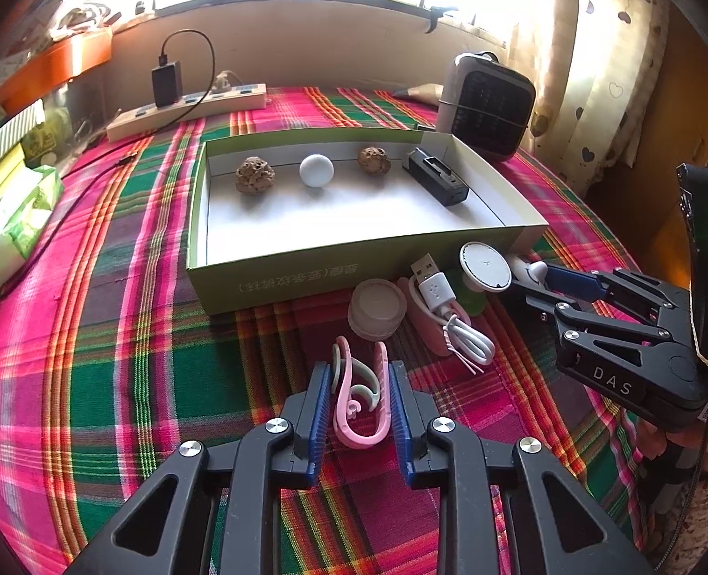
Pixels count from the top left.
Question: What's the distance between the plaid cloth seen at (124, 353) and the green box seen at (311, 274) in inches?
Answer: About 4.4 inches, straight-line.

Question: What's the distance to the green box seen at (311, 274) from the camera position in inches?
Answer: That's 5.4 inches.

Question: What's the range from the camera to the pink clip seen at (360, 418) in inches?
Answer: Roughly 4.5 inches.

Question: Identify whichever of pixel (337, 421) and pixel (496, 473) lies farther from the camera.
Answer: I'd go with pixel (337, 421).

Question: what is distance of pixel (235, 426) to the camera
Answer in inches.
Answer: About 4.2 inches.

Question: does pixel (155, 445) sit closer to the lens than pixel (362, 275) does
True or false?
Answer: true

